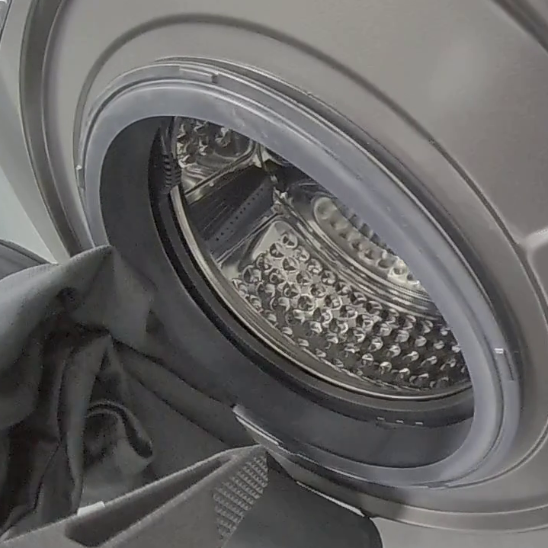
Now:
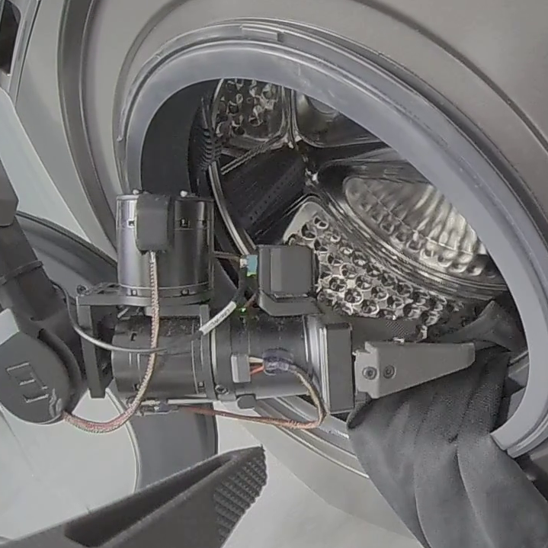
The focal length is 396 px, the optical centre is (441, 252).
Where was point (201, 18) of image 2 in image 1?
[146, 55]
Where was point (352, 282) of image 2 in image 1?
[320, 301]
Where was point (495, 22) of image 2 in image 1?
[414, 65]
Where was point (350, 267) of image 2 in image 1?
[319, 285]
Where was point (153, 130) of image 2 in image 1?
[110, 160]
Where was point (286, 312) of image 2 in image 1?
moved
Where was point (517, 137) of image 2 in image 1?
[443, 177]
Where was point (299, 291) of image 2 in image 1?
moved
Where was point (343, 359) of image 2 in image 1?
moved
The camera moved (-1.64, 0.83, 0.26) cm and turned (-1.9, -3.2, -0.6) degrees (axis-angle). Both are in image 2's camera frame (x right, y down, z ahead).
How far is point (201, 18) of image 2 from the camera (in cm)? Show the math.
Same point in image 1: (146, 55)
Lens distortion: too large to triangulate
Estimated depth ≈ 13.7 cm
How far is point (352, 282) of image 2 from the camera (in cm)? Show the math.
Same point in image 1: (320, 301)
Lens distortion: small
With the camera's turn undone = (320, 301) rotated by (1.9, 3.2, 0.6) degrees = (344, 286)
Shift in x = 344 − 352 = -8 px, too small to triangulate
Estimated depth ≈ 53.1 cm
